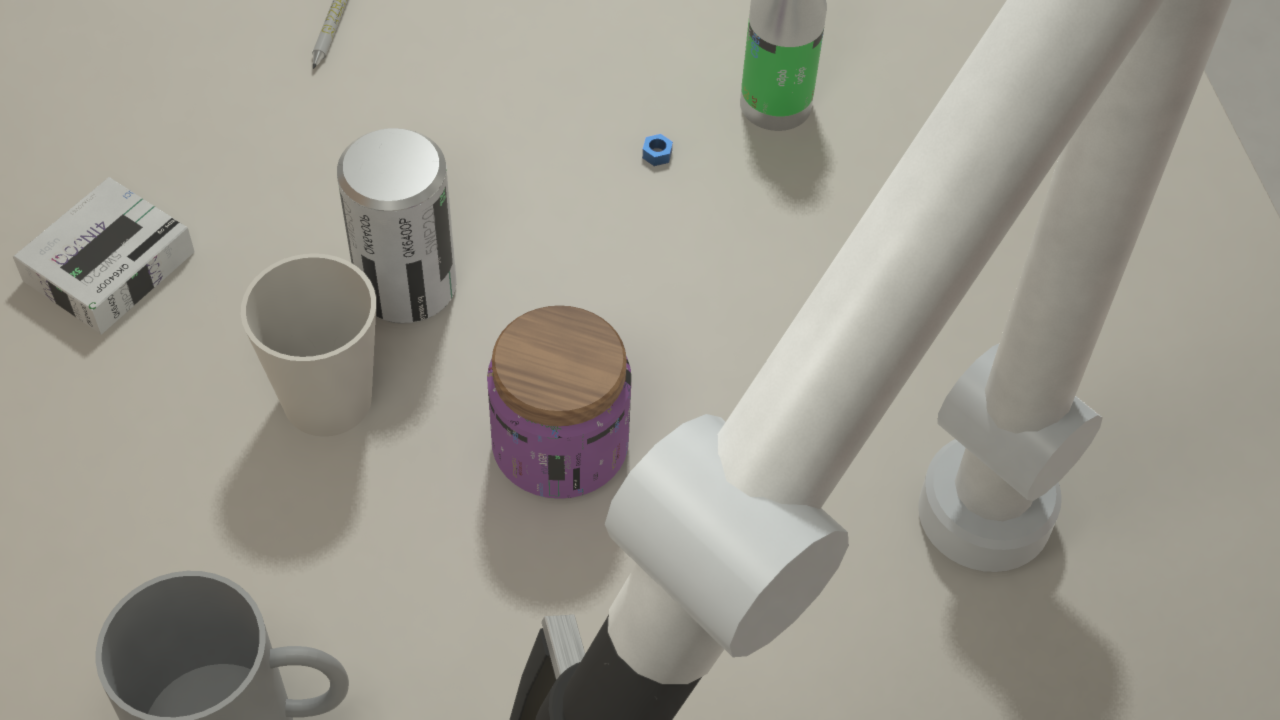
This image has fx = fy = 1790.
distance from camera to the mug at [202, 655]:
100.9 cm.
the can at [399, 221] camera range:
107.7 cm.
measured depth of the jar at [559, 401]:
102.2 cm.
